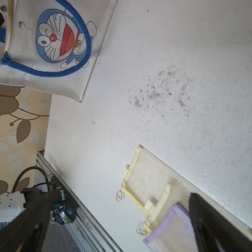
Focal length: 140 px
Moving straight along its axis, the tool tip reaches the level of the bag at (98,47) after 43.0 cm.
I need to move sideways to line up with the bag at (98,47), and the move is 5.9 cm left.
